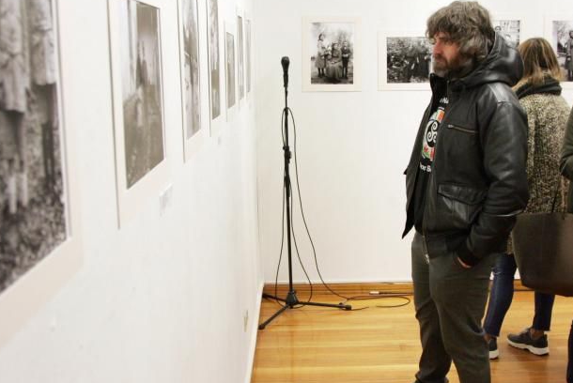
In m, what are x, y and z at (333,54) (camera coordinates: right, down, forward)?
(0.35, -1.00, 4.94)

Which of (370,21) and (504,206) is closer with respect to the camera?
(504,206)

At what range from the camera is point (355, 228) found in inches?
203

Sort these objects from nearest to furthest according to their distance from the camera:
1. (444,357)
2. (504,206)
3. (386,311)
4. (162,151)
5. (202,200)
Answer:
(162,151), (202,200), (504,206), (444,357), (386,311)

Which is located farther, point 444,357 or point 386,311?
point 386,311

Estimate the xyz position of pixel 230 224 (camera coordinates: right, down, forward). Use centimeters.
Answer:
(-23, 14, 283)

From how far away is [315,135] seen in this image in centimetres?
504

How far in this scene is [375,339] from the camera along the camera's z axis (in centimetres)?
424

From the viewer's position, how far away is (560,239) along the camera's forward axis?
287 centimetres

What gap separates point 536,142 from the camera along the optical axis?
3.55m

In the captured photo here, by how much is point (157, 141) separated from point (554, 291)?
224cm

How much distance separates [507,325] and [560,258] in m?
1.68

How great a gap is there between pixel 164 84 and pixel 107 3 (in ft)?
1.43

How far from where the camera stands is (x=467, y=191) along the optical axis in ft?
8.63

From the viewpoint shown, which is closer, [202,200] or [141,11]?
[141,11]

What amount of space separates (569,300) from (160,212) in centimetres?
424

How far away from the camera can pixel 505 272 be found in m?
3.86

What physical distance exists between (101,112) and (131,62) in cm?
19

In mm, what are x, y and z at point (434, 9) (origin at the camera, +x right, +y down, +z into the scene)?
(1073, -1318, 4857)

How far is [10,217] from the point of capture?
612 mm

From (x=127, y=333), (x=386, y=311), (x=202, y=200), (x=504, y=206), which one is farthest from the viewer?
(x=386, y=311)

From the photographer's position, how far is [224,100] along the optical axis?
8.45 ft

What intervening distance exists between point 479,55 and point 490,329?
6.19ft
